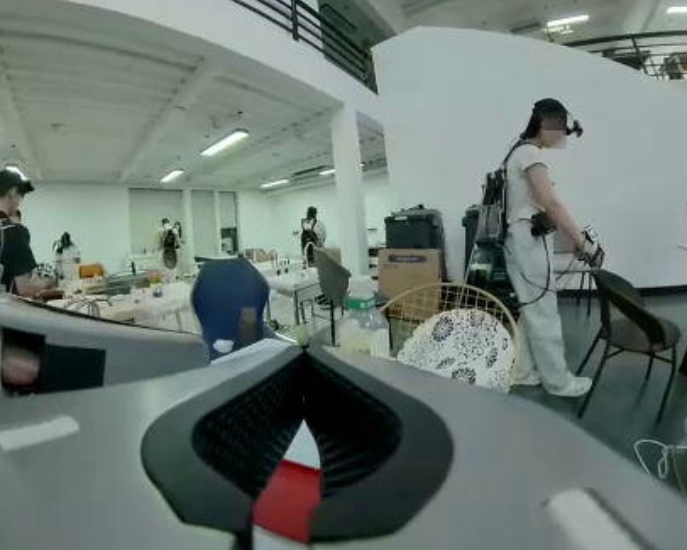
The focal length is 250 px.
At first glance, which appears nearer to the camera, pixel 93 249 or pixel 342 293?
pixel 342 293

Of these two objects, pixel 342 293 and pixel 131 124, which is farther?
pixel 131 124

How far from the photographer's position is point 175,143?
3189 mm

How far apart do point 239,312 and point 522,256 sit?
1434mm

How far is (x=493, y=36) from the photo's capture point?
77.74 inches

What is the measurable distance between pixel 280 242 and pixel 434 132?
4.108m

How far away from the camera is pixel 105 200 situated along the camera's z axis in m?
3.909

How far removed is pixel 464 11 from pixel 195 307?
7.266 metres

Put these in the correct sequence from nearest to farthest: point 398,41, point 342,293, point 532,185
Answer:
point 532,185 → point 342,293 → point 398,41

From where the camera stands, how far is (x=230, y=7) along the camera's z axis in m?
1.166

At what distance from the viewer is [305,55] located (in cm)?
184.0

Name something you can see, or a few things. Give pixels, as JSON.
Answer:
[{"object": "tray", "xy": [283, 500]}]

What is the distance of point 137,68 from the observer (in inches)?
54.18

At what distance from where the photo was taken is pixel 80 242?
3.632 meters

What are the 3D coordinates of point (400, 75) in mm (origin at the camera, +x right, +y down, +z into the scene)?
(818, -2542, 2701)

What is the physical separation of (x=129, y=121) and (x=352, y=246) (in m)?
3.263

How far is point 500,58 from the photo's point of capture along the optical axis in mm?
2034

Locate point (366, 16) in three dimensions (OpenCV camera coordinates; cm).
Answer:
(69.2, -553.8, 388.3)
